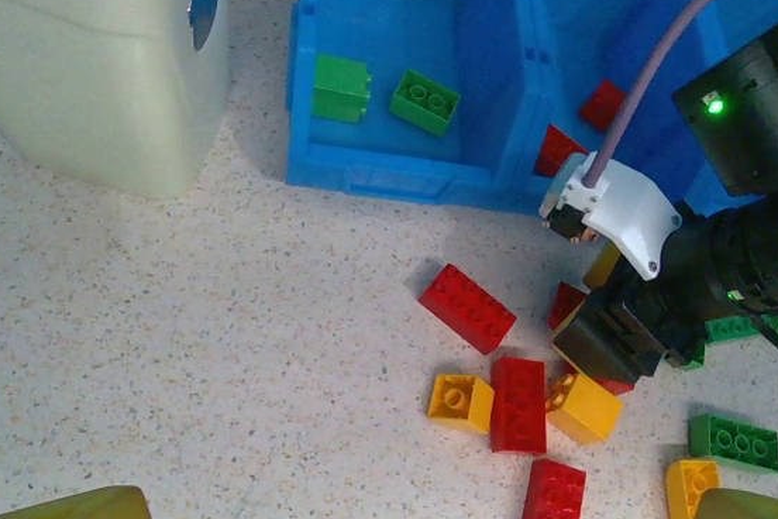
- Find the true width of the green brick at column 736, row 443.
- 31 millimetres
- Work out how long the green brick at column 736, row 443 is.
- 69 millimetres
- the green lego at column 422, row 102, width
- 48 millimetres
